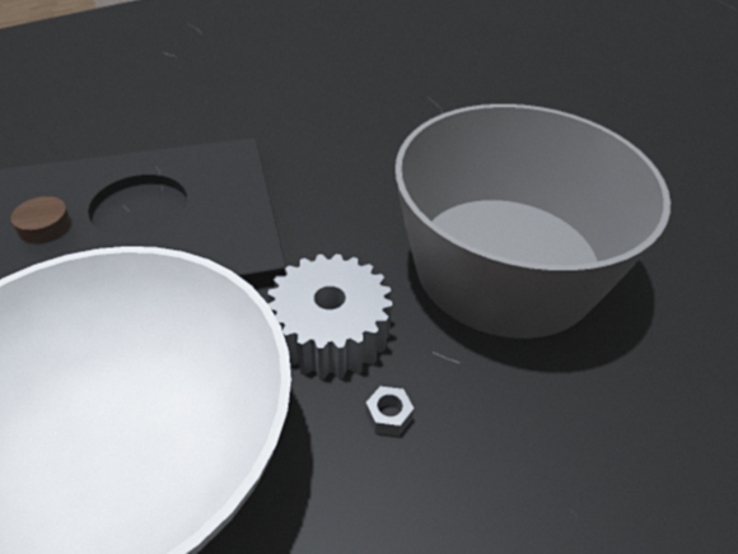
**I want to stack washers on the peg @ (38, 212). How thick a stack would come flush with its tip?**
0.9 cm

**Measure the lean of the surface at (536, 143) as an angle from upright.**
13°

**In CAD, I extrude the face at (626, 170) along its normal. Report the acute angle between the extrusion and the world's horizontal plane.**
12°

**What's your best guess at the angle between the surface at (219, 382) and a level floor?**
42°

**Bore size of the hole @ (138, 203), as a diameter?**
5.0 cm

